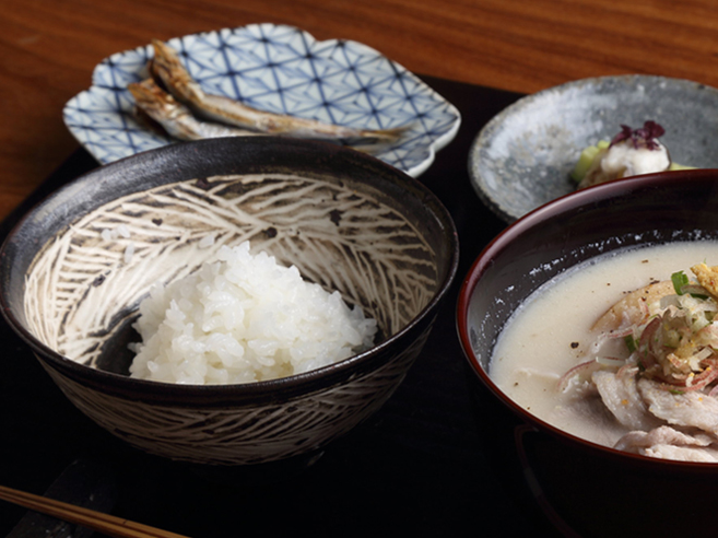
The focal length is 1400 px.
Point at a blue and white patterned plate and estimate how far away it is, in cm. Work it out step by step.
Position in the image: (271, 86)
Edge pixels: (74, 96), (458, 113)
Size in the image = √((458 − 74)² + (113 − 96)²) = 384 px
Real size ≈ 15.2 cm
Distance = focal length × real size / size in the image = 1400 × 15.2 / 384 = 55.4 cm
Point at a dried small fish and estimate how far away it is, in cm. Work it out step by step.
Position in the image: (243, 112)
Edge pixels: (151, 72), (393, 138)
Size in the image = √((393 − 151)² + (138 − 72)²) = 251 px
Real size ≈ 9.6 cm
Distance = focal length × real size / size in the image = 1400 × 9.6 / 251 = 53.5 cm
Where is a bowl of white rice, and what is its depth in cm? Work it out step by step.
Position in the image: (231, 294)
Edge pixels: (4, 311), (454, 278)
Size in the image = √((454 − 4)² + (311 − 278)²) = 451 px
Real size ≈ 13.1 cm
Distance = focal length × real size / size in the image = 1400 × 13.1 / 451 = 40.7 cm
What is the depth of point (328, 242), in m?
0.435
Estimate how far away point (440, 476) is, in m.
0.383
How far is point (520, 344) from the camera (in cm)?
35.5
